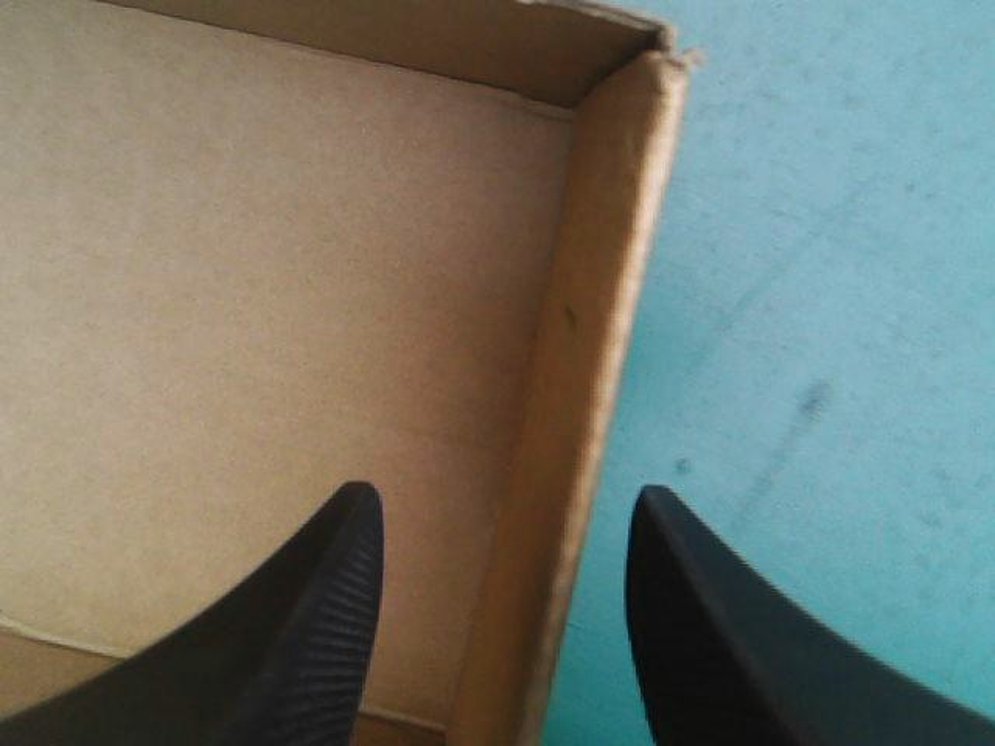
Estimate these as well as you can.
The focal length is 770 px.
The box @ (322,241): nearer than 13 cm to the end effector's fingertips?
Yes
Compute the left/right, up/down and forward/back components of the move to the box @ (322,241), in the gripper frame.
4.6 cm to the left, then 2.6 cm up, then 9.0 cm forward
